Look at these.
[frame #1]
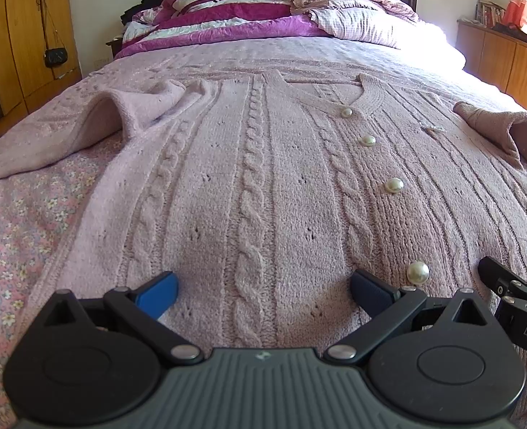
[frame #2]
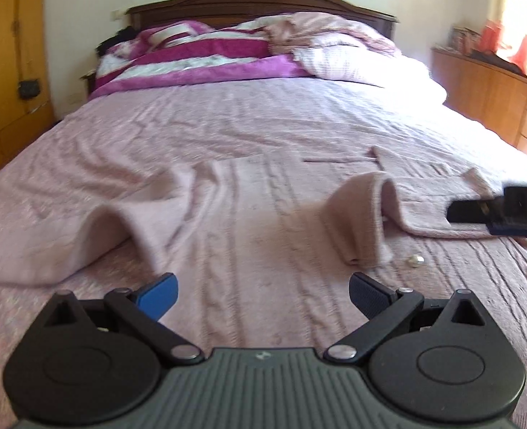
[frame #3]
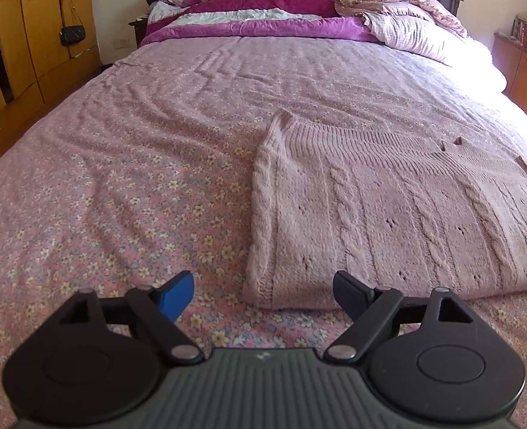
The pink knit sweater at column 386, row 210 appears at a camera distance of 8.6 in.
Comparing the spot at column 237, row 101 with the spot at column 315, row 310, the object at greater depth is the spot at column 237, row 101.
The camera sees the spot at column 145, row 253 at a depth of 7.9 in.
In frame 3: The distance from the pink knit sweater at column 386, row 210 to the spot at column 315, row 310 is 4.3 in.
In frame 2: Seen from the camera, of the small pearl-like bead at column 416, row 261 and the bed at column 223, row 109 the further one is the bed.
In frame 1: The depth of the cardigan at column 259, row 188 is 7.3 in.
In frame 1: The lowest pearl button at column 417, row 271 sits 5.2 in from the camera.
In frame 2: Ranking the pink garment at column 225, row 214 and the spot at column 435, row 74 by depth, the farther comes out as the spot at column 435, row 74.
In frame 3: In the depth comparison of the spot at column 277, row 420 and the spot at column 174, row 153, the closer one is the spot at column 277, row 420.
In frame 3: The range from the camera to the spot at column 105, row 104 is 17.2 in.
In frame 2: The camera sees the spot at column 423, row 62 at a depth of 72.8 in.
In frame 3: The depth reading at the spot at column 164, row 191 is 10.0 in.
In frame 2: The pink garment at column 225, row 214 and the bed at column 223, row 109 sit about 18.5 in from each other.
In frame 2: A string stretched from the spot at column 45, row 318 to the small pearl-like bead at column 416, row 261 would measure 10.4 in.
